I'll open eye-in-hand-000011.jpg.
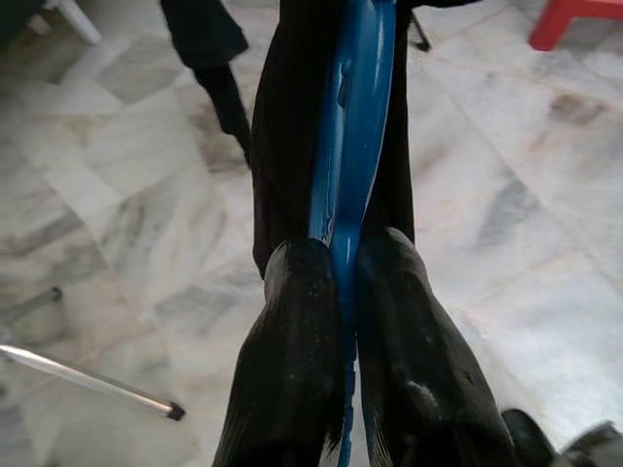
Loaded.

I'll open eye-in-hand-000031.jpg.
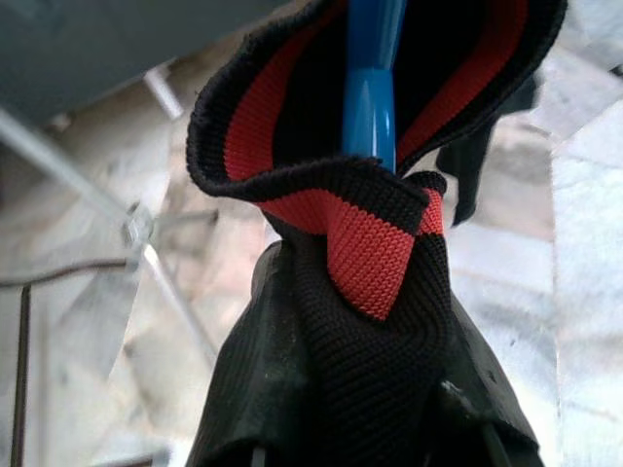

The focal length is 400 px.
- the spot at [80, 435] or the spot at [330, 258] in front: The spot at [330, 258].
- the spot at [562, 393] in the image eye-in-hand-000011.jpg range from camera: 0.70 metres.
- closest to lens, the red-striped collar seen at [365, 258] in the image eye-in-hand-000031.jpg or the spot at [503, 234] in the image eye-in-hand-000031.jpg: The red-striped collar seen at [365, 258] in the image eye-in-hand-000031.jpg.
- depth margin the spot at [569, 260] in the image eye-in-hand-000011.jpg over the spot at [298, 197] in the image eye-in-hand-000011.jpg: 0.65 metres.
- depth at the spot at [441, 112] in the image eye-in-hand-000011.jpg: 0.96 metres.
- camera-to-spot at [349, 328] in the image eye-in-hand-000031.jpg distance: 0.06 metres.
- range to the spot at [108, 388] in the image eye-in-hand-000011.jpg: 0.73 metres.
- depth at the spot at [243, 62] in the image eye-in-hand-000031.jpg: 0.06 metres.
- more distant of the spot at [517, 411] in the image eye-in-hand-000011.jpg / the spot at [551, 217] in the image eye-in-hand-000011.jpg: The spot at [551, 217] in the image eye-in-hand-000011.jpg.
